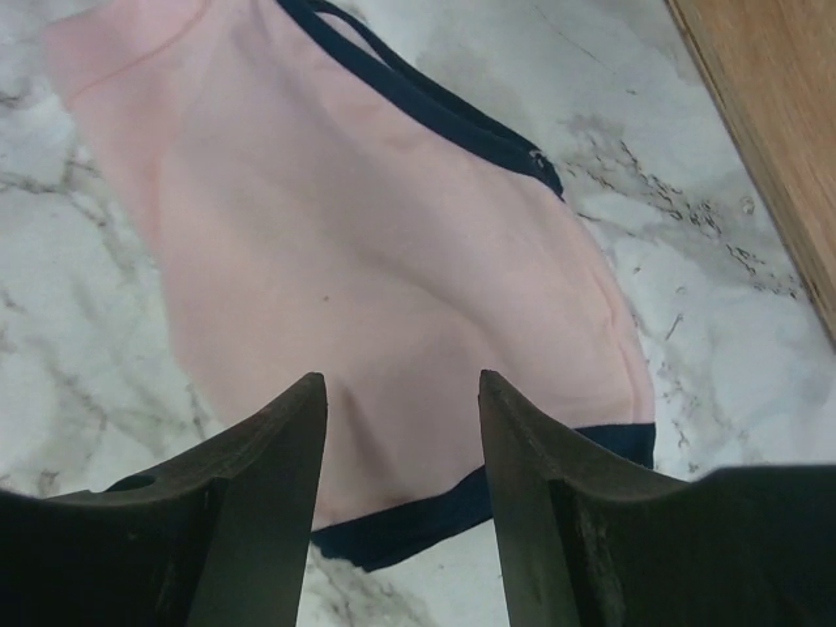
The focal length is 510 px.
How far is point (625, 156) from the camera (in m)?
0.189
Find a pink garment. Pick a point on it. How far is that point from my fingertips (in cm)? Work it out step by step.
Where the fingertips would meet: pixel (400, 384), depth ≈ 14.9 cm
Pink garment: pixel (327, 235), depth ≈ 18.3 cm
Ahead = object depth - fingertip depth = 18.3 - 14.9 = 3.4 cm
Right of the fingertips ≈ -2.8 cm
Down from the fingertips ≈ -4.8 cm
Straight-line distance = √(ahead² + right² + down²) = √(3.4² + (-2.8)² + (-4.8)²) = 6.5 cm
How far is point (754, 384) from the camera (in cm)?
19.5
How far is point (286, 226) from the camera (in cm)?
18.3
